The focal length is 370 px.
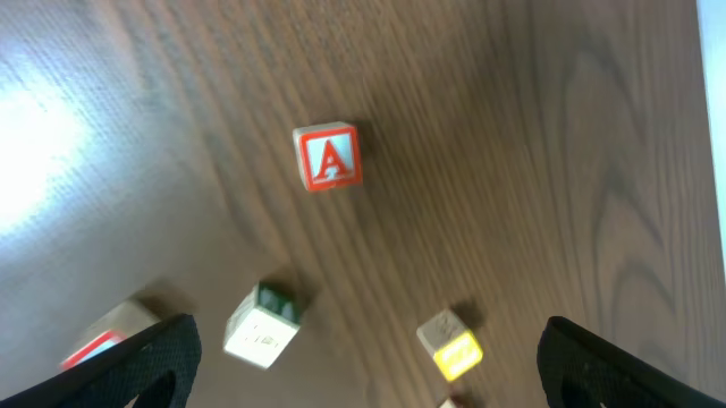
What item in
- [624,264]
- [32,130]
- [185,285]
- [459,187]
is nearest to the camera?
[32,130]

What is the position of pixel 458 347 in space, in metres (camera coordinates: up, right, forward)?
(-0.098, 0.064, 0.253)

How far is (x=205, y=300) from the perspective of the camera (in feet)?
0.74

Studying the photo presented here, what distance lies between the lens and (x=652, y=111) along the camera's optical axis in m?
0.28

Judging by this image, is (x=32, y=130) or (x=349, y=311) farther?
(x=349, y=311)

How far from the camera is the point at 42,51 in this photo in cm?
17.0

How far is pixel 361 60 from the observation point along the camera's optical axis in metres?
0.21

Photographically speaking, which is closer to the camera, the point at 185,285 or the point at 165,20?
the point at 165,20

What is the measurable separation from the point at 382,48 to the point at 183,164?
0.424ft

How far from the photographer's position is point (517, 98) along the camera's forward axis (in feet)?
0.80

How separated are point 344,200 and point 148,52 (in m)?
0.13

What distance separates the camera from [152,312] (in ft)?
0.72

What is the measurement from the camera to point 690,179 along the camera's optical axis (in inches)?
12.23

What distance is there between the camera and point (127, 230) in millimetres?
202

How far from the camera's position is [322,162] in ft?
0.62

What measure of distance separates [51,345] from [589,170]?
0.37 metres

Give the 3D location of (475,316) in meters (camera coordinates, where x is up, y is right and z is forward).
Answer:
(-0.088, 0.087, 0.289)

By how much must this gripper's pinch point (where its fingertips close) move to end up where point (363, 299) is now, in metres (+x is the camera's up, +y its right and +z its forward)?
(-0.033, -0.001, 0.161)

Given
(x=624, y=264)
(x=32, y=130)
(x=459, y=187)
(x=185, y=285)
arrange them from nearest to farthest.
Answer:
1. (x=32, y=130)
2. (x=185, y=285)
3. (x=459, y=187)
4. (x=624, y=264)

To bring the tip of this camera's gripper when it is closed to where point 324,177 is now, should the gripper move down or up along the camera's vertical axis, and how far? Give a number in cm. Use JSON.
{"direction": "up", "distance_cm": 4.8}

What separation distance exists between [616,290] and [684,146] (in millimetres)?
133

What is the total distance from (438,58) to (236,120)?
0.12 m

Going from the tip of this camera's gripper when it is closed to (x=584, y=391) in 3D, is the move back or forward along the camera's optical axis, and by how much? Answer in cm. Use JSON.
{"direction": "back", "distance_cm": 1.7}

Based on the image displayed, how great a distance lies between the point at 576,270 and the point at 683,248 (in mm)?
121

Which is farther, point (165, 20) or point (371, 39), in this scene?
point (371, 39)

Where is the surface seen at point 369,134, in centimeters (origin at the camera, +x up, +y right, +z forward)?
(4.3, 0.2, 22.4)

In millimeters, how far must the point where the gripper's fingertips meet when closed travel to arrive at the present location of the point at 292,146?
142
